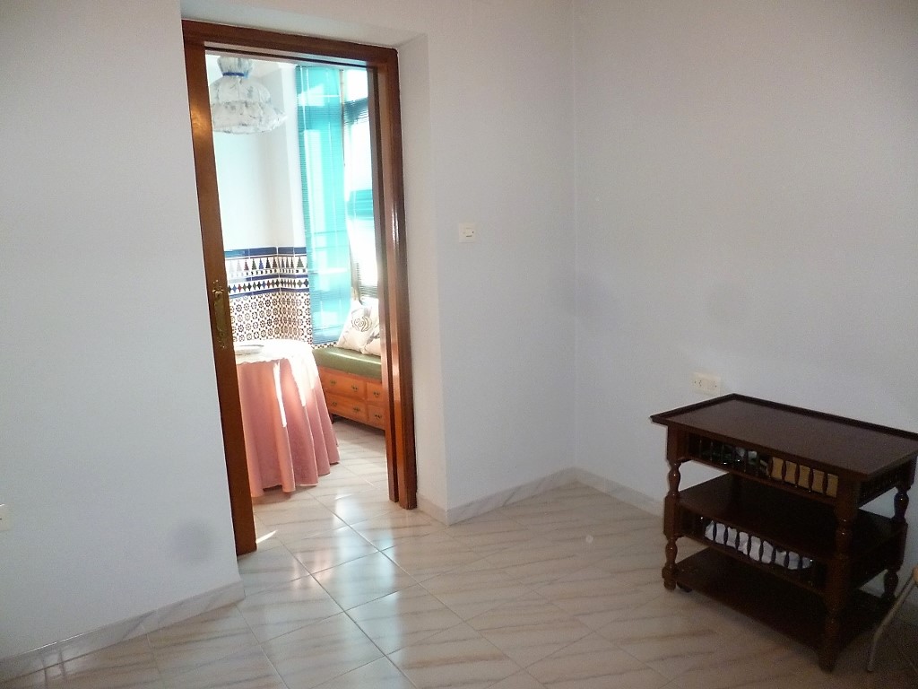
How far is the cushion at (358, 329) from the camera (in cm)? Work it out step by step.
Edges: (375, 298), (354, 351)
True span ≈ 43.4 cm
Span in pixels = √((375 - 354)² + (351 - 298)²) = 57 px
Focal length ≈ 640 px
Depth = focal length × true span / span in pixels = 640 × 43.4 / 57 = 487.3 cm
